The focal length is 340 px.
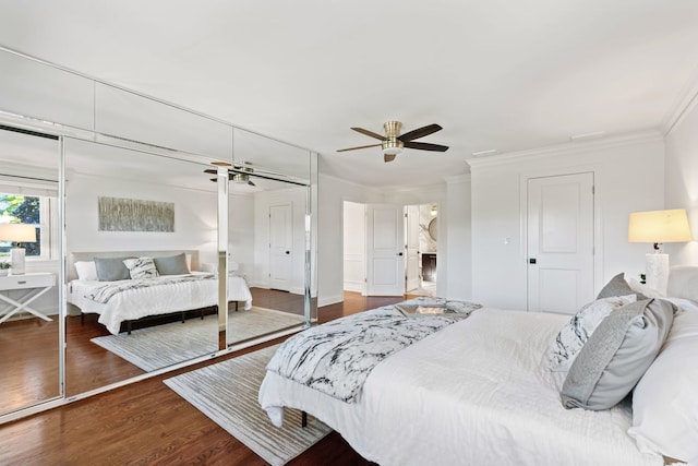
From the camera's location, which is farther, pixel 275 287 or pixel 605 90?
pixel 275 287

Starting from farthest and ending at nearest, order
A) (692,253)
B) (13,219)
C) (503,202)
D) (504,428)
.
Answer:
(503,202)
(692,253)
(13,219)
(504,428)

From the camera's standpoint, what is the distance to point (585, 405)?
123 centimetres

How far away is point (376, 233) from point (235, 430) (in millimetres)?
5383

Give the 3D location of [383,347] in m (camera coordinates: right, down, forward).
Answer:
(0.19, 0.63, 1.84)

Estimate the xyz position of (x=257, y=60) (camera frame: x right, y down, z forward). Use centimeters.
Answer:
(-62, -118, 229)

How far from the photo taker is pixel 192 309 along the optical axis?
347 centimetres

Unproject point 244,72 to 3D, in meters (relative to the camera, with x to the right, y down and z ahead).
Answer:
(-0.76, -1.17, 2.46)

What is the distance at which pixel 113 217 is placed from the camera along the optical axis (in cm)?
289

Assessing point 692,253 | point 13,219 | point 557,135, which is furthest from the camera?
point 557,135

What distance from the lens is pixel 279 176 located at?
415 cm

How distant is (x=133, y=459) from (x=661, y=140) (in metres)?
5.51

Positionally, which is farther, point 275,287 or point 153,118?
point 275,287

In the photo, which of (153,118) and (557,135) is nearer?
(153,118)

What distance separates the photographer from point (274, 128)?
12.0 ft

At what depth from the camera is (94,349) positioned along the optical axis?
2.78 metres

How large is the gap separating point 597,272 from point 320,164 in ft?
13.0

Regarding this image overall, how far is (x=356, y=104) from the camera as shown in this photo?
3002 millimetres

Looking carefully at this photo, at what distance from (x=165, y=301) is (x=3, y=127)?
1.85 m

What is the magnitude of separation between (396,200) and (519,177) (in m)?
3.09

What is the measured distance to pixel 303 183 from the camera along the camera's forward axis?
177 inches

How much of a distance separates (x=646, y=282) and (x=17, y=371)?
5194 mm

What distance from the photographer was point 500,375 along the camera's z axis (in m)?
1.51
